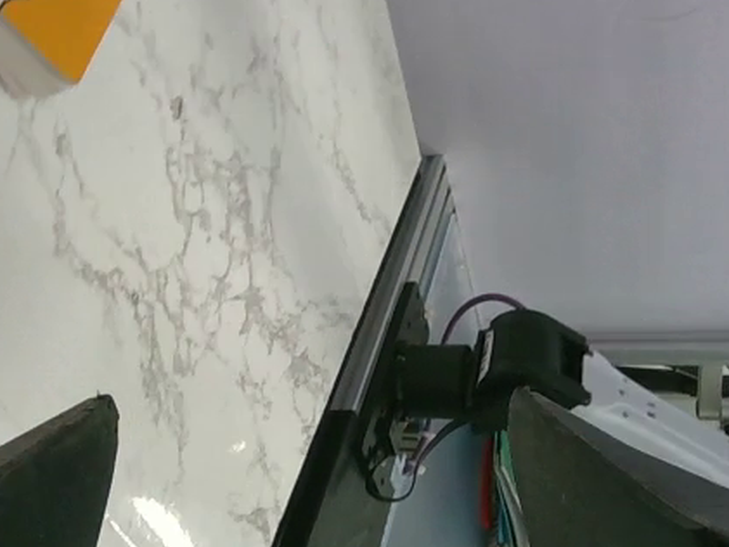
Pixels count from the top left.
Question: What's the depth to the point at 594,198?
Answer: I'd say 0.784 metres.

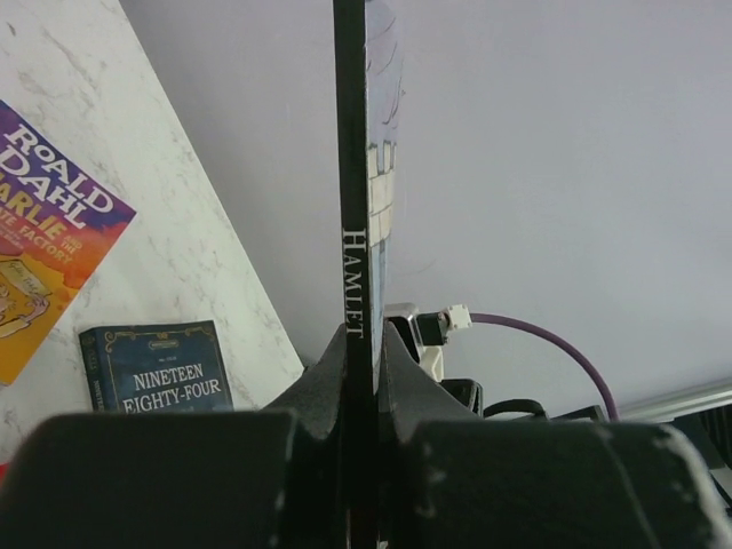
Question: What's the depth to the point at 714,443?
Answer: I'd say 0.907 metres.

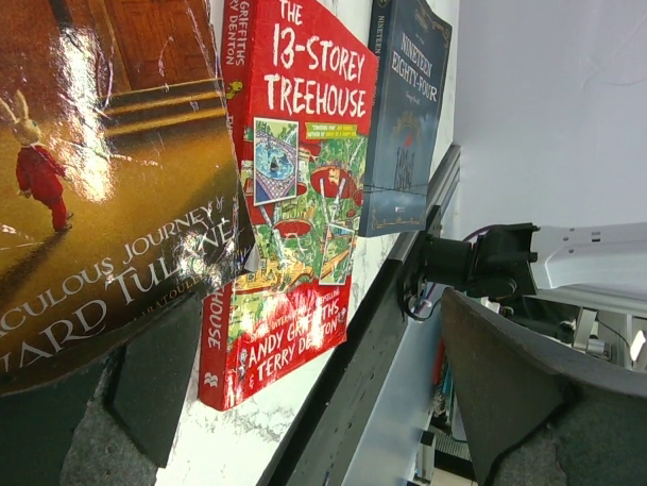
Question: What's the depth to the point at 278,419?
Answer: I'd say 0.276 metres.

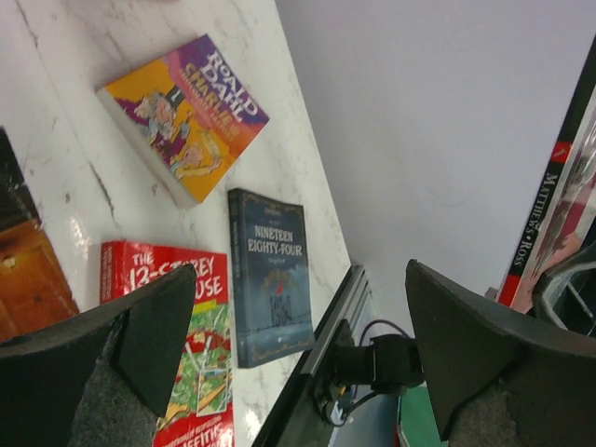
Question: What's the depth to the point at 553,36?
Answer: I'd say 0.614 metres.

